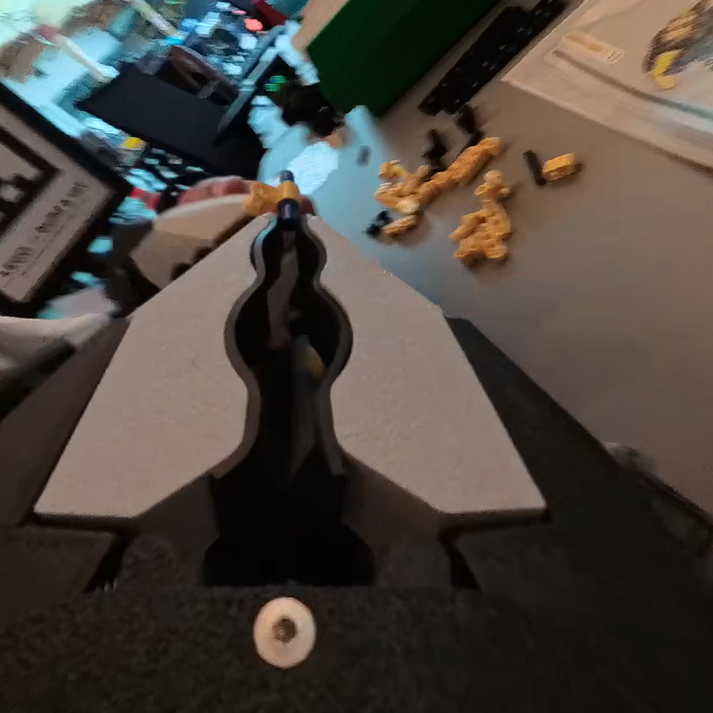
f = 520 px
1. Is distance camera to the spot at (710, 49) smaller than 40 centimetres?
yes
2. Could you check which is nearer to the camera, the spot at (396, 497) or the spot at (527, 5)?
The spot at (396, 497) is closer to the camera.
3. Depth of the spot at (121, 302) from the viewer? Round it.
The camera is 26 centimetres from the spot at (121, 302).
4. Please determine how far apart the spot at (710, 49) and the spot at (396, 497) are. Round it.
Estimated: 28 centimetres.
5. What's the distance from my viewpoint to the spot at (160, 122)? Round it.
Roughly 130 centimetres.
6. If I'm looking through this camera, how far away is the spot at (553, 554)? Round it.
It's 7 centimetres away.
